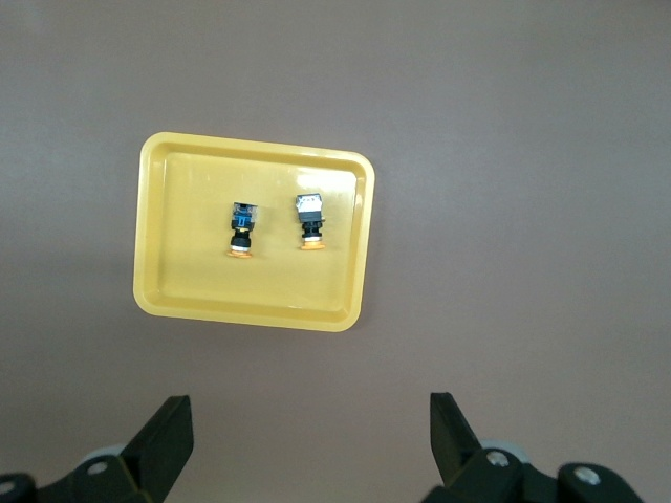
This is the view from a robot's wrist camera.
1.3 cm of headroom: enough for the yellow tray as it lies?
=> no
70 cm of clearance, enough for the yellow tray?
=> yes
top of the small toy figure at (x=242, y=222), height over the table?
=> ~3.4 cm
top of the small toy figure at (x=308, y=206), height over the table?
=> ~3.0 cm
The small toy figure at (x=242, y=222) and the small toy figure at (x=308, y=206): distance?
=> ~9.5 cm
